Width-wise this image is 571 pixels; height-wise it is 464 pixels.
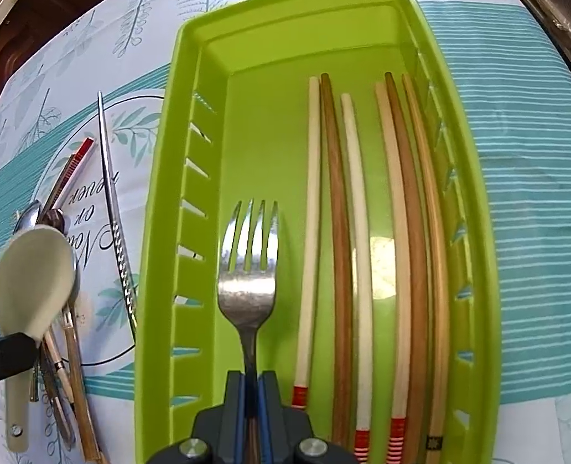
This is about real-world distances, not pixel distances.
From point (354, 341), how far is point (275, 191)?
3.01 inches

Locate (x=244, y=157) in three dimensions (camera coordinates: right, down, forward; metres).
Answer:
(-0.020, -0.038, 0.170)

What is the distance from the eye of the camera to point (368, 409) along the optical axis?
0.113m

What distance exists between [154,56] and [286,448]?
0.279 m

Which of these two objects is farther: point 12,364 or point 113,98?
point 113,98

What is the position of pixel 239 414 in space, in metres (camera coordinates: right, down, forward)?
(-0.013, 0.052, 0.086)

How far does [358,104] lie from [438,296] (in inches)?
3.85

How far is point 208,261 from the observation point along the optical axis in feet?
0.491

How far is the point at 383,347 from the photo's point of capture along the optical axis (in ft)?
0.403

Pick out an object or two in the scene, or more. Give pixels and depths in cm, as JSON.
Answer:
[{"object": "metal fork", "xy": [249, 277], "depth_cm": 11.7}, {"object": "green tray", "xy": [160, 222], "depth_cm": 12.4}]

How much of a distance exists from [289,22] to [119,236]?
15.6 centimetres

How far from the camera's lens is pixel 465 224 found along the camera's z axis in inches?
3.98

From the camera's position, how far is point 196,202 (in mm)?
147

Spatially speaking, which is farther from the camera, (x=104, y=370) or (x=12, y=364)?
(x=104, y=370)

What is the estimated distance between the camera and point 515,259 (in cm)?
12.0

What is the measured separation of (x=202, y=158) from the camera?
0.157m

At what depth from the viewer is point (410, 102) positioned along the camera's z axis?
146mm

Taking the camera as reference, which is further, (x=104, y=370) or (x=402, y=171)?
(x=104, y=370)
